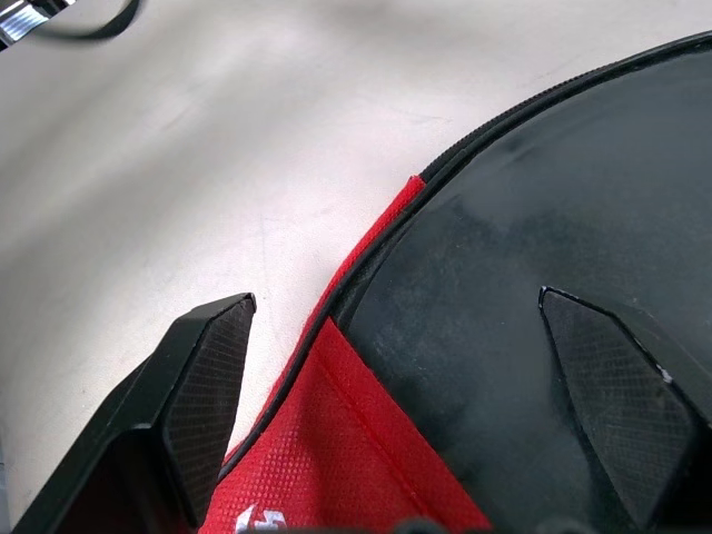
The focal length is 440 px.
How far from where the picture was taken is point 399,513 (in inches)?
3.48

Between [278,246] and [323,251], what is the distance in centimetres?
1.8

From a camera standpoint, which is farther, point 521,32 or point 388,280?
point 521,32

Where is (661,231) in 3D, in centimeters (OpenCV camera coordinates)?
(7.8, -0.9, 10.9)

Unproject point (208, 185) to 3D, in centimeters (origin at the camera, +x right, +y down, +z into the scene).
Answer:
(-5.9, -3.4, 18.2)

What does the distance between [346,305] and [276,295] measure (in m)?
0.04

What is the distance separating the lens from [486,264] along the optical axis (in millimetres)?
115

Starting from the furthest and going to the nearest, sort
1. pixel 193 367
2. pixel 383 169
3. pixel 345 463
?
pixel 383 169 → pixel 345 463 → pixel 193 367

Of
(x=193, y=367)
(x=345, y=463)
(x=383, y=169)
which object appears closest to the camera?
(x=193, y=367)

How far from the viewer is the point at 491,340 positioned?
106 millimetres

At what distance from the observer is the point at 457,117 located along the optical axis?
0.16 m

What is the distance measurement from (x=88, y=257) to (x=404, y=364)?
0.480 feet

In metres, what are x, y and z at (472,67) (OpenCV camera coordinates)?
(0.048, -0.078, 0.171)

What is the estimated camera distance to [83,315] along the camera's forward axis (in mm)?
167

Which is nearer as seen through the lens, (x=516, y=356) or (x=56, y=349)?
(x=516, y=356)

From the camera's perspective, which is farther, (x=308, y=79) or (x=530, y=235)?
(x=308, y=79)

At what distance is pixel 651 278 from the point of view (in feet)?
0.35

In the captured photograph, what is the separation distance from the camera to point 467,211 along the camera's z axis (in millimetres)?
122

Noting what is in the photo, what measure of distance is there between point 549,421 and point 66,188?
0.23m

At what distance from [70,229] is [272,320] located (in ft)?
0.39

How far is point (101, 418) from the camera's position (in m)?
0.06

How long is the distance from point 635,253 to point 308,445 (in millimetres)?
92

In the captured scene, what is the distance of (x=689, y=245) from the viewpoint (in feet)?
0.35
